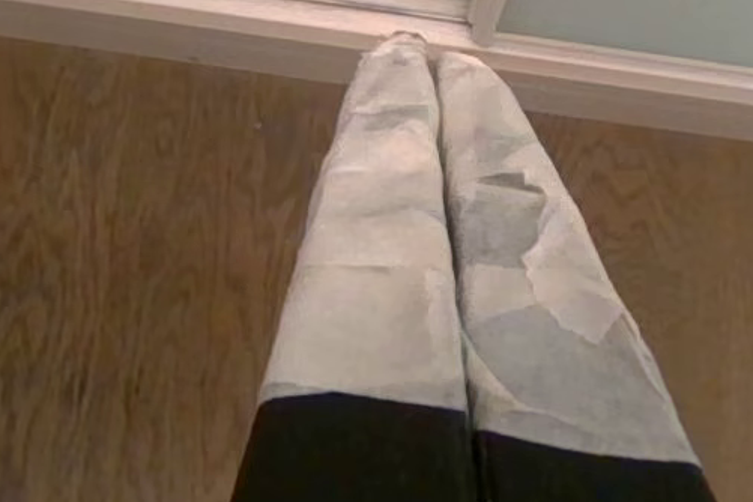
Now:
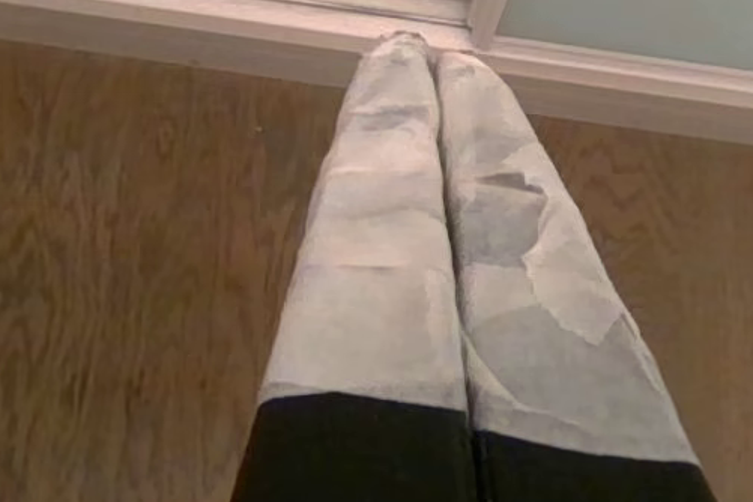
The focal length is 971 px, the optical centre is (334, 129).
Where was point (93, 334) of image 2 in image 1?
[93, 332]
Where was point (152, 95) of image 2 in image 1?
[151, 92]
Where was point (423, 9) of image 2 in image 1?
[423, 6]
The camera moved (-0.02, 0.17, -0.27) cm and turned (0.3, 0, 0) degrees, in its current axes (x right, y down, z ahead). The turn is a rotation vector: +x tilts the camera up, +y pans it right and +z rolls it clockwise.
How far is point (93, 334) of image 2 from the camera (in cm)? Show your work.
Same point in image 1: (93, 332)
Lens distortion: small
Corrected for the turn = (93, 332) rotated by (-0.3, 0, 0) degrees = (93, 337)
Shift in y = 337 - 334 = 3 px, too small to triangulate
Estimated depth ~ 69.0 cm
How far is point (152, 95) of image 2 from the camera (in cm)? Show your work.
Same point in image 1: (151, 92)
Lens distortion: small
Corrected for the turn = (151, 92) rotated by (-0.3, 0, 0) degrees = (151, 97)
Shift in y = 97 - 95 = 2 px, too small to triangulate
Estimated depth ~ 77.5 cm
